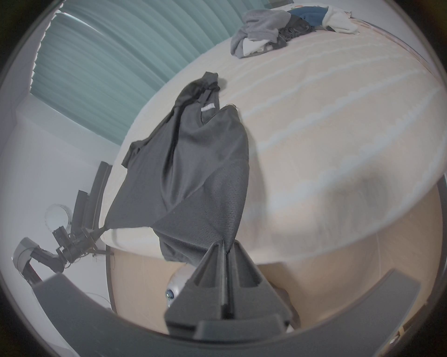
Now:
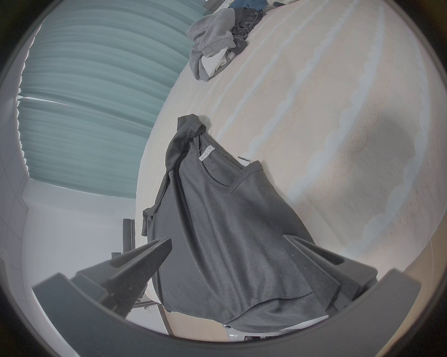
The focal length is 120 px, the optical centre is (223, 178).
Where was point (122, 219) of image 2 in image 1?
[100, 161]
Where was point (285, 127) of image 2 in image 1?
[283, 101]
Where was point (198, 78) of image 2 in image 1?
[232, 53]
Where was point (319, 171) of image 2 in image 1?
[295, 130]
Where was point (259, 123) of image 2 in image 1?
[266, 96]
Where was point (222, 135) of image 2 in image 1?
[235, 96]
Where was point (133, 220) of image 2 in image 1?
[110, 165]
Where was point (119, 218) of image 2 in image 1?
[97, 160]
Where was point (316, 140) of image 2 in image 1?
[300, 113]
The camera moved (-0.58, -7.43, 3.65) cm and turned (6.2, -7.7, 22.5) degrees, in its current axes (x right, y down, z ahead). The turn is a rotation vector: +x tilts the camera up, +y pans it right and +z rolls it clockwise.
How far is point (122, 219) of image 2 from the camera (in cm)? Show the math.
Match in image 1: (100, 161)
Lens distortion: too large to triangulate
Depth by eye ≈ 183.1 cm
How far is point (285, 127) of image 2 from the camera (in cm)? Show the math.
Match in image 1: (283, 101)
Lens distortion: too large to triangulate
Depth by eye ≈ 11.9 cm
